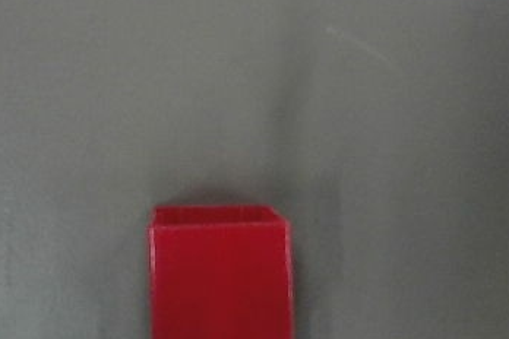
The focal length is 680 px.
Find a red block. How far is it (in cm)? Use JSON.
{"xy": [218, 259], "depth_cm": 14.5}
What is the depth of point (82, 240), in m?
0.173
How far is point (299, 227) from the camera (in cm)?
17.8
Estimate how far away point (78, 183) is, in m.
0.171
